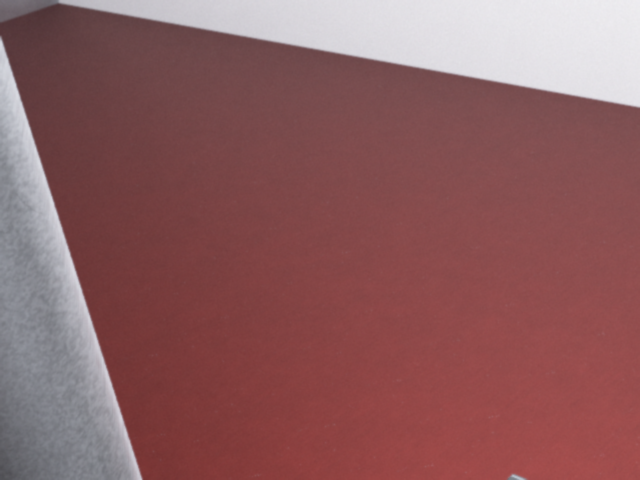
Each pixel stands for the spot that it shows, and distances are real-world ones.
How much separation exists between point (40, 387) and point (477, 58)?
3.634m

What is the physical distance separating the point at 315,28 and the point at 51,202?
3.805m

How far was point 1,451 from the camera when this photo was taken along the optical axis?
36.0 cm

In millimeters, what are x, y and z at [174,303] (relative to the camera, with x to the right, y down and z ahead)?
(-258, 112, 2672)

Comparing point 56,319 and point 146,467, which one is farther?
point 146,467

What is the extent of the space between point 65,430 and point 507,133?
10.603ft

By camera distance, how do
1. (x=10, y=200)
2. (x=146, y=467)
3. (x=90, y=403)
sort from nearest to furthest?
(x=10, y=200) < (x=90, y=403) < (x=146, y=467)

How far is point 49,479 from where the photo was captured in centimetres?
36.9

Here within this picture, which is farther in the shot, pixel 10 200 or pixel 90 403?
pixel 90 403

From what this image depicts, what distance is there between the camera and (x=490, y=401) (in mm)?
2375

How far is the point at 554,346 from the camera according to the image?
100.51 inches

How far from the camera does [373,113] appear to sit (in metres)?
3.661

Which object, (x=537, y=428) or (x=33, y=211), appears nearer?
(x=33, y=211)

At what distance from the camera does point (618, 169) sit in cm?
334.4

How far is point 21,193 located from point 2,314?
0.095 feet

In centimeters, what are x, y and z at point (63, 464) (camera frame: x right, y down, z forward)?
(-6.3, 5.5, 37.1)

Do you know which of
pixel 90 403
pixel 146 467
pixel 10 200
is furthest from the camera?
pixel 146 467

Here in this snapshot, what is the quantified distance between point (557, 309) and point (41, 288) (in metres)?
2.377

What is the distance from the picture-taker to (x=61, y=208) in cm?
306.4

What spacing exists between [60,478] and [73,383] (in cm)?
2.3

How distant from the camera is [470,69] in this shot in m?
3.950

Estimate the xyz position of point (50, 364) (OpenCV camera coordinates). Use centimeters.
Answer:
(-6.5, 3.0, 36.4)

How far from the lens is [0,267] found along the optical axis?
35.0 cm
